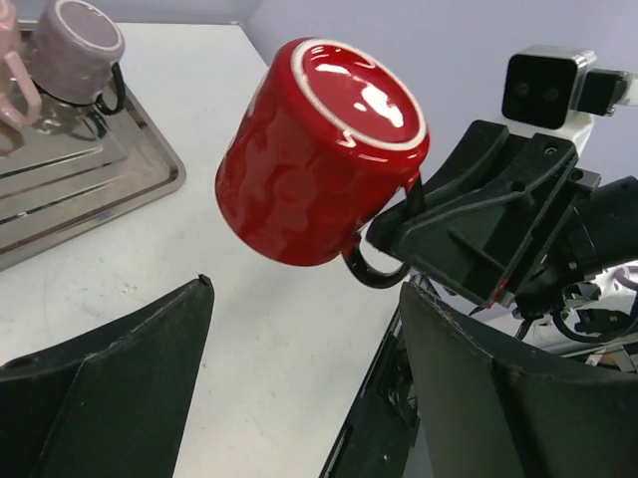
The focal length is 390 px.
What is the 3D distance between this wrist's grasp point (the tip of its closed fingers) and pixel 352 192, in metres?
0.050

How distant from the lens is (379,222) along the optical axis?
0.186 meters

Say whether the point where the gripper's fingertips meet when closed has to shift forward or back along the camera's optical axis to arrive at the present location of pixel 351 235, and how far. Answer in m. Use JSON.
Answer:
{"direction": "forward", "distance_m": 0.048}

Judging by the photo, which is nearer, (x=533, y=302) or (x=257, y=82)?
(x=533, y=302)

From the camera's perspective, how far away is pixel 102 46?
44.6cm

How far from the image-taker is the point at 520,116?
0.249m

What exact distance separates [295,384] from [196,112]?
1.510 ft

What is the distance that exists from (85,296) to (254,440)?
26.0 cm

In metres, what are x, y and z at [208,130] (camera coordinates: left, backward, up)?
(0.179, -0.648, 0.187)

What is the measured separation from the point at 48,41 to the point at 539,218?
51.6 cm

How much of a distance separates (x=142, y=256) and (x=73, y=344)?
41.6cm

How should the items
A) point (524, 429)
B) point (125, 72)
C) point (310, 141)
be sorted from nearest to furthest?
point (524, 429)
point (310, 141)
point (125, 72)

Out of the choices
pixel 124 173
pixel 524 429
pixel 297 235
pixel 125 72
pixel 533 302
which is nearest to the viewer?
pixel 524 429

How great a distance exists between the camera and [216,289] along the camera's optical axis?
0.530 metres

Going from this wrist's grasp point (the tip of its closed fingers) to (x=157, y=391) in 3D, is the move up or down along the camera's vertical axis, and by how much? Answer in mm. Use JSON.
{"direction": "down", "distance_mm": 21}

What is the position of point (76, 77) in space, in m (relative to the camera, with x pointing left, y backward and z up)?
(0.281, -0.452, 0.194)

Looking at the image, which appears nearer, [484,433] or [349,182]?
[484,433]

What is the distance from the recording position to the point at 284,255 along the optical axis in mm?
213

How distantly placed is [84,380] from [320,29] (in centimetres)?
91.8

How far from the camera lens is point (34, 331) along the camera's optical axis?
36.2cm

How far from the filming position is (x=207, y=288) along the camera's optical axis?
0.487 feet

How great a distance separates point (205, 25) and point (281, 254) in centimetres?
73.5

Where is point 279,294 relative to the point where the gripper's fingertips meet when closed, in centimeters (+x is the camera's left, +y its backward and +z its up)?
(5.3, -46.1, -6.2)

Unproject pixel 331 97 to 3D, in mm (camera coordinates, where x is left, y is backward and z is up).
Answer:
(-6, -172, 65)

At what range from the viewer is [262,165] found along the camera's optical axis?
0.587 ft

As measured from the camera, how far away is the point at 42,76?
0.454 metres

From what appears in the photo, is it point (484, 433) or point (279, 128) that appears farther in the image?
point (279, 128)
